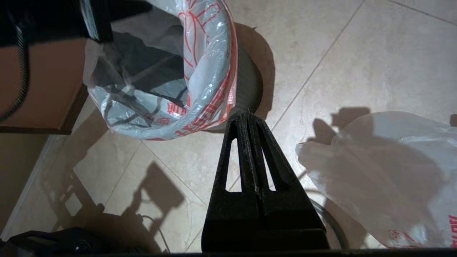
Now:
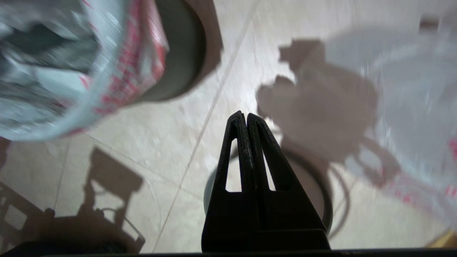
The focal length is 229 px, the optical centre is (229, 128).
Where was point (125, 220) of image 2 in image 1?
[159, 231]
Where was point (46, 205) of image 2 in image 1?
[100, 201]
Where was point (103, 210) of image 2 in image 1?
[142, 217]
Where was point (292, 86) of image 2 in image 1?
[329, 146]
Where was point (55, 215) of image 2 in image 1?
[104, 211]
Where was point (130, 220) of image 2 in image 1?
[163, 232]
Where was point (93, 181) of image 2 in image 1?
[143, 189]
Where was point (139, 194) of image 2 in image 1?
[177, 210]
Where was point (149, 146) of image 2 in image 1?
[197, 171]
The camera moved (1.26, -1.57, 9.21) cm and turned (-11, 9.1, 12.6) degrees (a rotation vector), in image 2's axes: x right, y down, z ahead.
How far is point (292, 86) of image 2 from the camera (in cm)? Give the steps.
Match in image 1: (329, 146)
Lens distortion: small
With the camera's turn undone = (329, 146) rotated by (11, -9.1, -12.6) degrees = (286, 85)
Shift in x = 286 − 292 = -6 px, too small to triangulate
Depth ≈ 36.4 cm
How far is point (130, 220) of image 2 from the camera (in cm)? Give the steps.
Match in image 1: (163, 232)
Lens distortion: small
With the camera's turn undone = (163, 232) rotated by (11, -9.1, -12.6) degrees = (148, 202)
Shift in x = 148 − 130 = 18 px
Pixels from centre = 148 − 229 = -81 px
Depth = (focal length × move right − pixels from centre × move ahead) ÷ shift = (229 × 1.26 − (-81) × 9.21) ÷ 18 = (288.54 − (-746.01)) ÷ 18 = 1034.55 ÷ 18 = 57.5 cm
